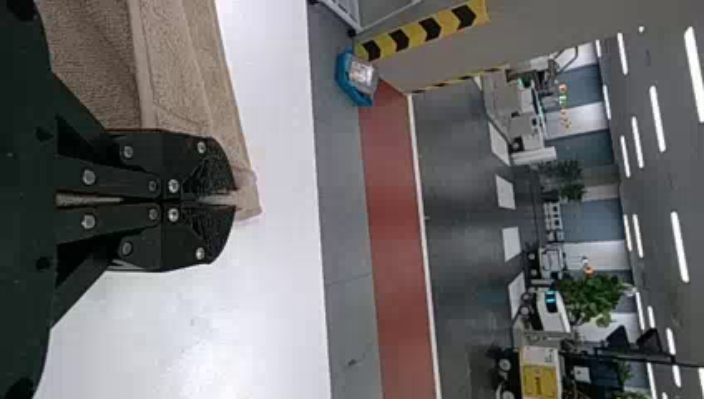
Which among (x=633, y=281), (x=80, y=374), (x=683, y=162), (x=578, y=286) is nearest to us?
(x=80, y=374)

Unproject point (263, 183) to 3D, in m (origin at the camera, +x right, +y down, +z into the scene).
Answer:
(-0.089, -0.013, 0.340)

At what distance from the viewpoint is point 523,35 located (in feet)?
6.914

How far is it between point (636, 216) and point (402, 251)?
1077.5cm

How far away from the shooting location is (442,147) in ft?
12.427

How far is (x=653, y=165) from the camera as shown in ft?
25.080

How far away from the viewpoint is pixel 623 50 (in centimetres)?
880.1

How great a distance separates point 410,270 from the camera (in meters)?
2.705

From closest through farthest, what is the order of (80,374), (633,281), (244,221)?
(80,374)
(244,221)
(633,281)

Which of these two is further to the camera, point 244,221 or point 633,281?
point 633,281

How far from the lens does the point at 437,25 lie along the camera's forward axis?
199.5 centimetres

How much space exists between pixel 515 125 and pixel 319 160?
726.1 cm

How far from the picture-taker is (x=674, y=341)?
7.925 meters

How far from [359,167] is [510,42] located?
118.5 cm

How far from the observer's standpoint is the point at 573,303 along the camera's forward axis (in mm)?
7552

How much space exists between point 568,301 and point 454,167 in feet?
18.159

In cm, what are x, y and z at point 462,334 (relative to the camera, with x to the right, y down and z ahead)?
(105.1, 137.1, 359.4)

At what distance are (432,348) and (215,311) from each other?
9.590 ft

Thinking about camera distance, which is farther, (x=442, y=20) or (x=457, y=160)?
(x=457, y=160)

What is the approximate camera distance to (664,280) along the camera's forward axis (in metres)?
7.994

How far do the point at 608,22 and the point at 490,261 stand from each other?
363.7cm

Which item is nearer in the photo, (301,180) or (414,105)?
(301,180)

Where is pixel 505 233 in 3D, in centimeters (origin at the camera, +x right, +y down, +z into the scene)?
(261.6, 62.9, 634.8)
